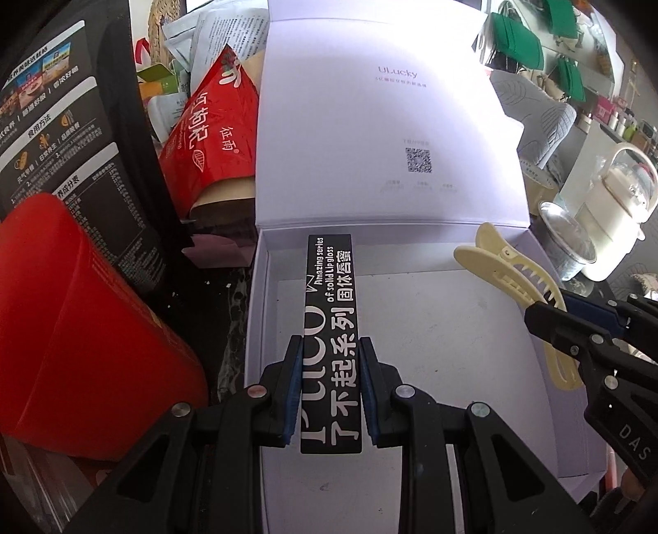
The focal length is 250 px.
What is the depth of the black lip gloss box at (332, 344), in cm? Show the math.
Actual size ≈ 2.3 cm
Endpoints: (304, 344), (356, 344)
Size in the image = 356 − 304 = 52 px
Depth = focal length × actual size / size in the image = 250 × 2.3 / 52 = 11.1 cm
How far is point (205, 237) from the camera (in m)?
0.184
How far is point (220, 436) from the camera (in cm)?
5.6
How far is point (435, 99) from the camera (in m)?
0.156
